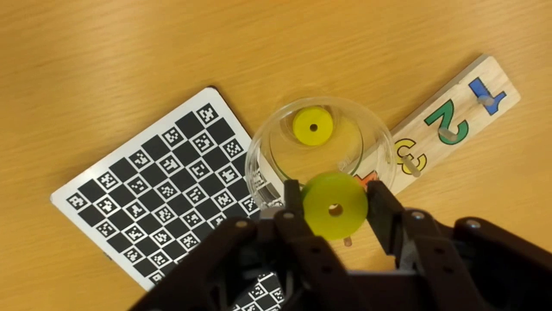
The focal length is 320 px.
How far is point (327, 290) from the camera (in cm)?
7.8
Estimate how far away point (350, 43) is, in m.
0.27
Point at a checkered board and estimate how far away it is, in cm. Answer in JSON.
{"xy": [152, 198], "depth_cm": 31.6}
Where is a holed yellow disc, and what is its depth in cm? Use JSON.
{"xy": [332, 192], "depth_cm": 16.2}
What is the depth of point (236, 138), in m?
0.30
